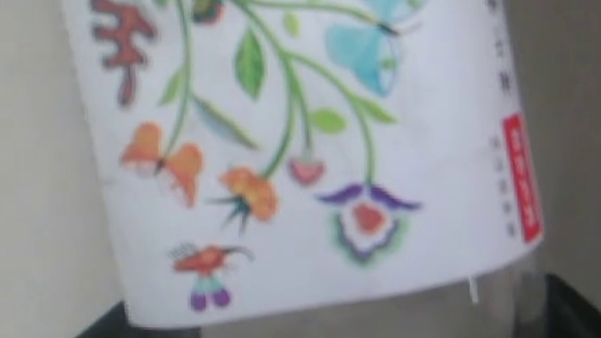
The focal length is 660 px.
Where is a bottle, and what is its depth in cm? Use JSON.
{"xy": [283, 12], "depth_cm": 7.8}
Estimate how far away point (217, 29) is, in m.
0.08
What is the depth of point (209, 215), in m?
0.08
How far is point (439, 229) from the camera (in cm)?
8.1
